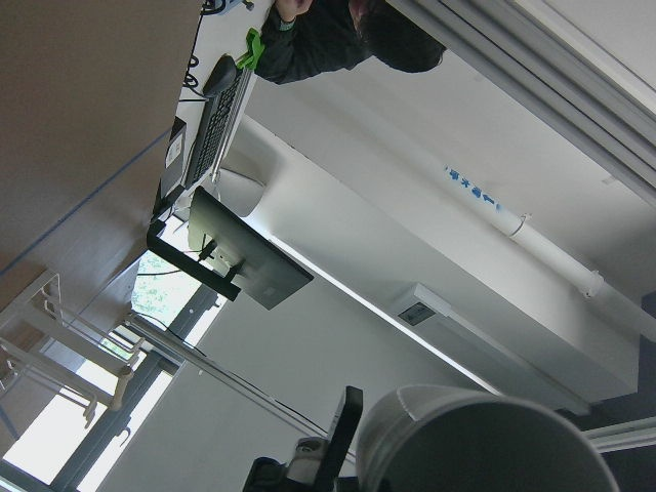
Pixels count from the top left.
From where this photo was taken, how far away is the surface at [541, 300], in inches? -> 101.9
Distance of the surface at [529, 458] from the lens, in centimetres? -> 20.0
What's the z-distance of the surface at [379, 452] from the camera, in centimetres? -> 19.6
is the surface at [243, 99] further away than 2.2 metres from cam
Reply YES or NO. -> NO.
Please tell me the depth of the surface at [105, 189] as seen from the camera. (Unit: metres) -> 0.655
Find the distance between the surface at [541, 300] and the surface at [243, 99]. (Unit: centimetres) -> 196.7
